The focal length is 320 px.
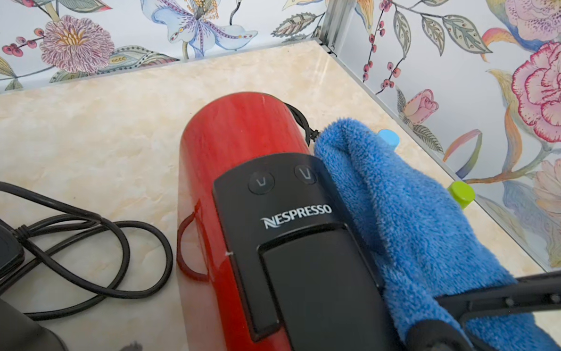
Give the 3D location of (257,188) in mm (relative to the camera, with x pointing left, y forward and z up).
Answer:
(11, 147, -6)

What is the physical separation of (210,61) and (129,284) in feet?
1.186

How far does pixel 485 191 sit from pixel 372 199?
48.1 cm

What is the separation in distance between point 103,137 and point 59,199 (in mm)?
91

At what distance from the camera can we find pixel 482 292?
0.425 feet

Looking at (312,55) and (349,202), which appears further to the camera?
(312,55)

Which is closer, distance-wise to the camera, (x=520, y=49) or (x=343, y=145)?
(x=343, y=145)

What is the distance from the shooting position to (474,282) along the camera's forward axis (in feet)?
0.439

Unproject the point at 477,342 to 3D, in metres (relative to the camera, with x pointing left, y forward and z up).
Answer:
(-0.082, 0.128, -0.065)

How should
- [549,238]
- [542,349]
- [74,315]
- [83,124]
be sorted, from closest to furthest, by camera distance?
[542,349] → [74,315] → [83,124] → [549,238]

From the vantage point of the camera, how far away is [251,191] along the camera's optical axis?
0.484 feet

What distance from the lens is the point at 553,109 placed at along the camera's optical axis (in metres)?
0.413

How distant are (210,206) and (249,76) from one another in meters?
0.413

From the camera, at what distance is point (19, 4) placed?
1.279 feet

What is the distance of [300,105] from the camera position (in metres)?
0.513

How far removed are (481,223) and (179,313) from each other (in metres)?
0.402

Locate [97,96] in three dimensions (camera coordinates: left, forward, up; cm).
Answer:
(24.9, 44.1, 10.0)

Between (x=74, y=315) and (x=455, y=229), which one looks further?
(x=74, y=315)

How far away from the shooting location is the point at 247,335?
11.6cm

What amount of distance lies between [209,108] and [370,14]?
0.533 meters

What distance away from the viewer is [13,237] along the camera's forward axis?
0.277 meters

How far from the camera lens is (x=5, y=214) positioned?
1.054ft

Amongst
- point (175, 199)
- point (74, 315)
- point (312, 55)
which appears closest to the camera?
point (74, 315)
